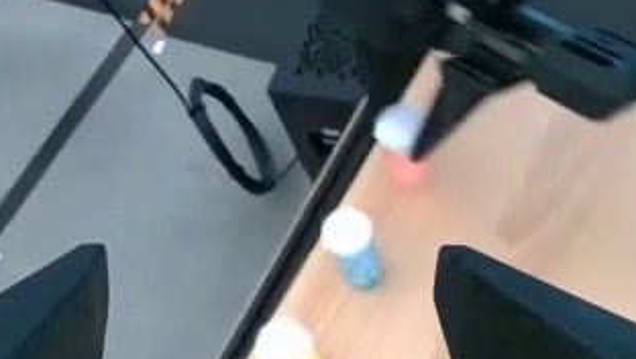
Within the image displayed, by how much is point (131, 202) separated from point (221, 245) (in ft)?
0.935

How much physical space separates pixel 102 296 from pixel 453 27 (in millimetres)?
248

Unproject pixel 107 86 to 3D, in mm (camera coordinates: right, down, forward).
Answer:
(-606, -267, 1825)

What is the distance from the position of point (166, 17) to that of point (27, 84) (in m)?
0.482

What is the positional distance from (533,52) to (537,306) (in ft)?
0.745

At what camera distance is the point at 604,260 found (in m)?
0.389

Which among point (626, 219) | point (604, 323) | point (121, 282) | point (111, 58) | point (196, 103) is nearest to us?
point (604, 323)

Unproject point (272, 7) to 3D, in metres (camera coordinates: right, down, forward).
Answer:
(-0.130, -0.471, 1.803)

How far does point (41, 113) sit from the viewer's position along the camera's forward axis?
1834 mm

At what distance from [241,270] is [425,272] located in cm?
107.6

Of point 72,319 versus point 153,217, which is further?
point 153,217

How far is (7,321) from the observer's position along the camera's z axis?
0.239ft

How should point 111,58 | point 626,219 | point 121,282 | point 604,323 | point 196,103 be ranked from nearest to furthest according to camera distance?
1. point 604,323
2. point 626,219
3. point 196,103
4. point 121,282
5. point 111,58

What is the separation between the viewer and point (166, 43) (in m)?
1.845

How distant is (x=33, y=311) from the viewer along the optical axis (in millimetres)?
76

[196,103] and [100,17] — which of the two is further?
[100,17]

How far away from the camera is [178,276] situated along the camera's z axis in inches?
58.00

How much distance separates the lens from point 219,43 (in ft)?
5.870

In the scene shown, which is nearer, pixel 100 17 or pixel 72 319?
pixel 72 319

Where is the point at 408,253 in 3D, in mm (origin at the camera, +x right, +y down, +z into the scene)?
(53, 45, 414)

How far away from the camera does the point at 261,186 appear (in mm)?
1415

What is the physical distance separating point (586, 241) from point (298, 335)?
0.570 feet

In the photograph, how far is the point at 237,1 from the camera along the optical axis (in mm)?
1848
